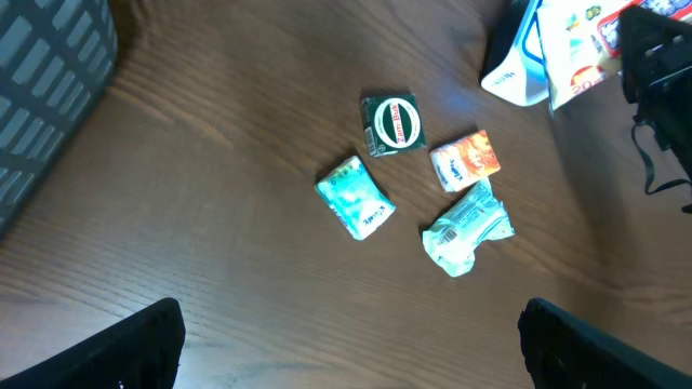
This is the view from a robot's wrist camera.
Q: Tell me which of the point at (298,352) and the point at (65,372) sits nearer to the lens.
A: The point at (65,372)
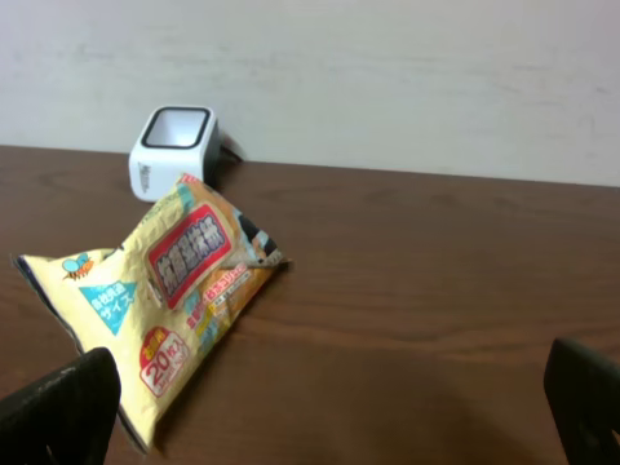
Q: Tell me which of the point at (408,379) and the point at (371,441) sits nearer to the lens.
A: The point at (371,441)
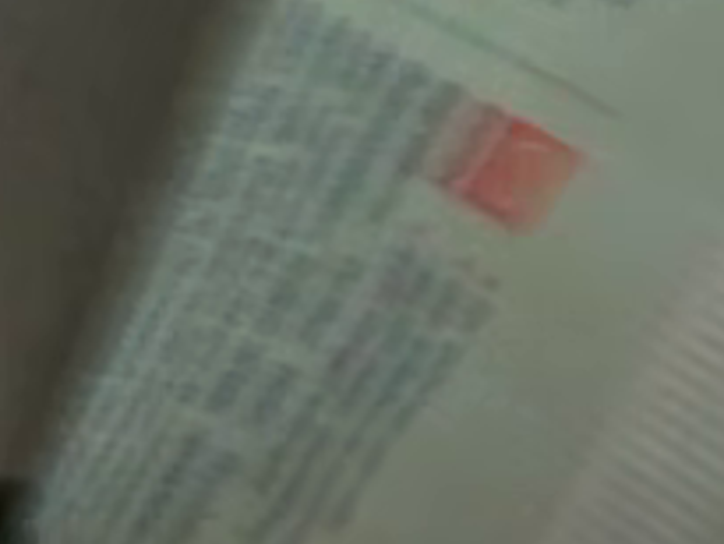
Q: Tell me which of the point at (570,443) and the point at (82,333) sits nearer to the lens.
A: The point at (570,443)
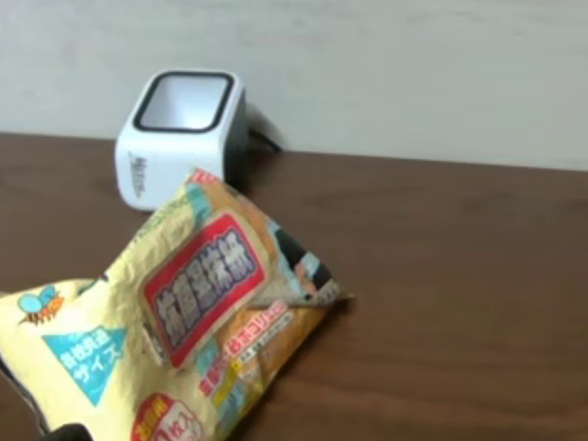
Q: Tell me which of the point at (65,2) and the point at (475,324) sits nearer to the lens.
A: The point at (475,324)
